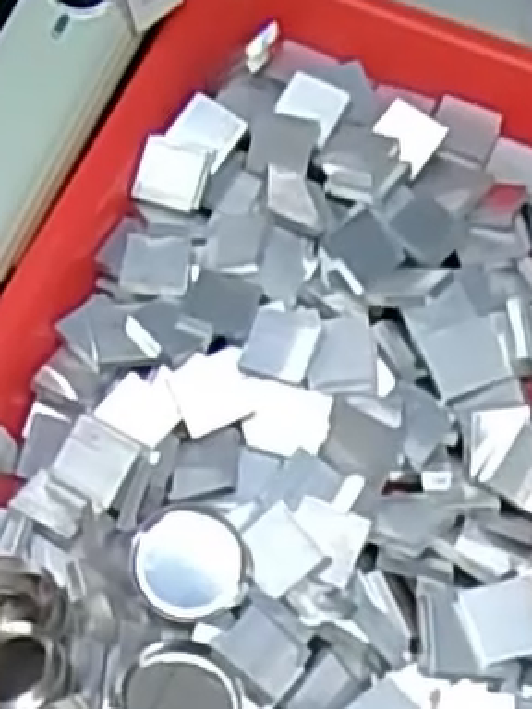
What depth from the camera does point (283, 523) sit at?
330 millimetres

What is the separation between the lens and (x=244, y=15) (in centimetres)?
40.4

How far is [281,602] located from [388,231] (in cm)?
12.2

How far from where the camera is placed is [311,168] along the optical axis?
0.384 m

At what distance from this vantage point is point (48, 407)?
35.4 centimetres

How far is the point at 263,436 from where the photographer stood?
1.160ft

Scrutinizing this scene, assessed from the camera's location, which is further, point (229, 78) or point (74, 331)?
point (229, 78)

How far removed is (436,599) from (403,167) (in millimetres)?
136

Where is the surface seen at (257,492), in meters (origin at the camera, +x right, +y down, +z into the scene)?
(-0.002, 0.039, 0.344)

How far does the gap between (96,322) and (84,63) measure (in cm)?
8.5

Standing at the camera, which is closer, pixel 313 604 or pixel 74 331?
pixel 313 604

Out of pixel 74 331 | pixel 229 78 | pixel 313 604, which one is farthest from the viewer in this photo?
pixel 229 78

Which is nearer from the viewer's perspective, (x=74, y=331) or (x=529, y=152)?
(x=74, y=331)

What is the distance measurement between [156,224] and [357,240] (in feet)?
0.200

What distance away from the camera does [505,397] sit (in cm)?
35.5

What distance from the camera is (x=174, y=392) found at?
0.351 metres

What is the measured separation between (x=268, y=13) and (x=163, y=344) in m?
0.124

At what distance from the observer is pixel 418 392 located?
35.9 centimetres

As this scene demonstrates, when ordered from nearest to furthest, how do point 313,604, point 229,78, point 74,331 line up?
point 313,604, point 74,331, point 229,78

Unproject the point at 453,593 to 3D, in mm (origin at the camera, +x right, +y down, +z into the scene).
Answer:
(49, 63, 329)

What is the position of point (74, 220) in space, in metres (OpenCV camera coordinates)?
(-0.059, -0.041, 0.373)

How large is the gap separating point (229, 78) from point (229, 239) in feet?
0.193

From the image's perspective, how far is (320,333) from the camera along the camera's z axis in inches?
14.26
